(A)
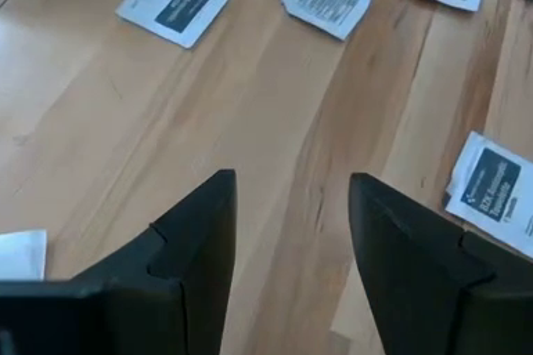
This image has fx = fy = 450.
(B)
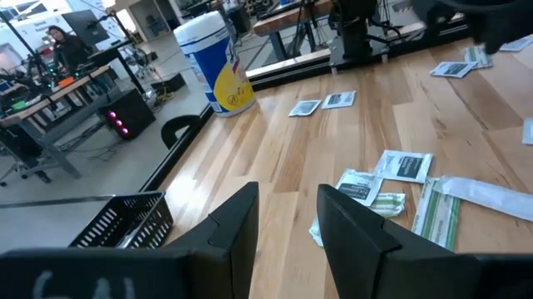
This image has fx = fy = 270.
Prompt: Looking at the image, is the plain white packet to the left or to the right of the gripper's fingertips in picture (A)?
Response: left

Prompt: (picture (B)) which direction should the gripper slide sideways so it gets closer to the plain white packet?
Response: right

